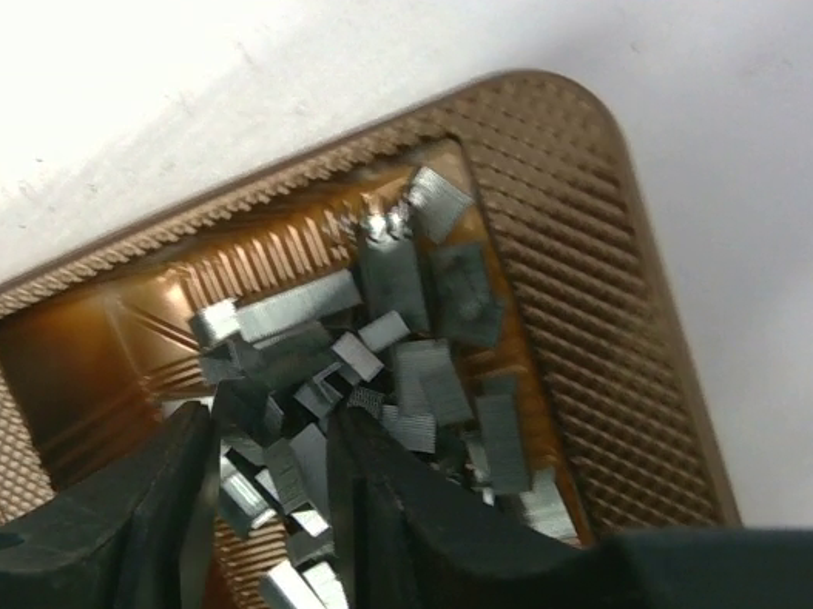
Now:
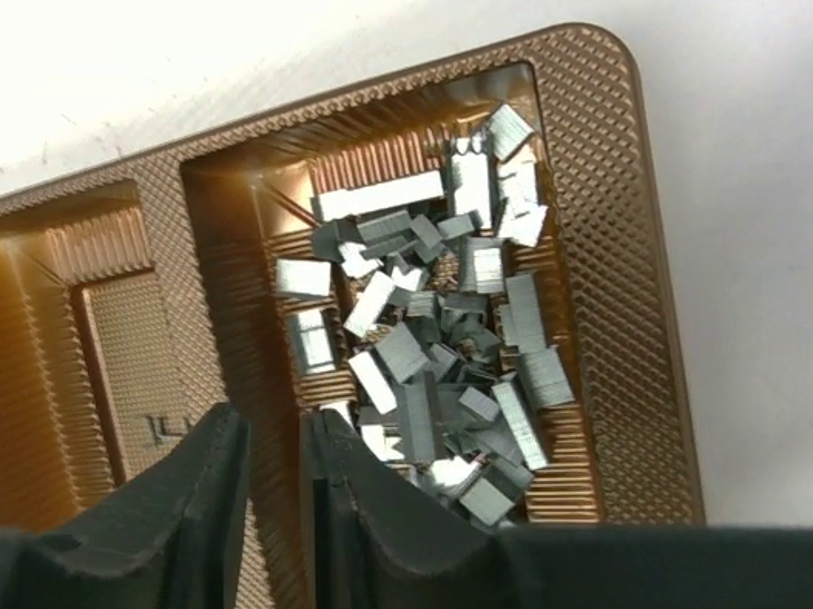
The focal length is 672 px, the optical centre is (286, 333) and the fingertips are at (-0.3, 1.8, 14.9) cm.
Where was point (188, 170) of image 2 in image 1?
[0, 329]
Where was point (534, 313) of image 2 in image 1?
[513, 442]
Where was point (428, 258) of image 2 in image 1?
[355, 379]
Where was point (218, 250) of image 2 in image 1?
[74, 406]
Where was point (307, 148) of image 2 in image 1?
[171, 260]
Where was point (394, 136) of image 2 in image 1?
[283, 227]
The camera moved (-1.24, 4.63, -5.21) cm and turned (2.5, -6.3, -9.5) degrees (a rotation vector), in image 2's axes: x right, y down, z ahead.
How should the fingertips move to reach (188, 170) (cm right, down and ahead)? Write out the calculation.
Same point in image 1: (0, 329)
Lens distortion: small
Without the rotation = (0, 329) rotated by (-2.5, 6.3, 9.5) degrees = (86, 318)
Shift in y = 318 - 170 = 148 px
Pixels from centre = 318 - 333 = -15 px
Depth = (focal length * move down - pixels from centre * move ahead) / shift = (672 * 4.63 - (-15) * (-5.21)) / 148 = (3111.36 - 78.15) / 148 = 3033.21 / 148 = 20.5 cm
Right of the camera = (x - centre x) * depth / focal length = (188 - 286) * 20.5 / 672 = -3.0 cm
Down from the camera = (y - centre y) * depth / focal length = (170 - 333) * 20.5 / 672 = -5.0 cm
From the fingertips = (right, down, depth) - fingertips = (-3.0, -5.0, 20.5) - (-0.3, 1.8, 14.9) = (-2.7, -6.8, 5.6) cm
Between the fingers? no
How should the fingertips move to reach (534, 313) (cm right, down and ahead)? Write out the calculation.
Same point in image 1: (513, 442)
Lens distortion: small
Without the rotation = (513, 442) rotated by (-2.5, 6.3, 9.5) degrees = (576, 522)
Shift in y = 522 - 313 = 209 px
Pixels from centre = 522 - 333 = 189 px
Depth = (focal length * move down - pixels from centre * move ahead) / shift = (672 * 4.63 - 189 * (-5.21)) / 209 = (3111.36 - (-984.69)) / 209 = 4096.05 / 209 = 19.6 cm
Right of the camera = (x - centre x) * depth / focal length = (534 - 286) * 19.6 / 672 = 7.2 cm
Down from the camera = (y - centre y) * depth / focal length = (313 - 333) * 19.6 / 672 = -0.6 cm
From the fingertips = (right, down, depth) - fingertips = (7.2, -0.6, 19.6) - (-0.3, 1.8, 14.9) = (7.5, -2.4, 4.7) cm
Between the fingers? no
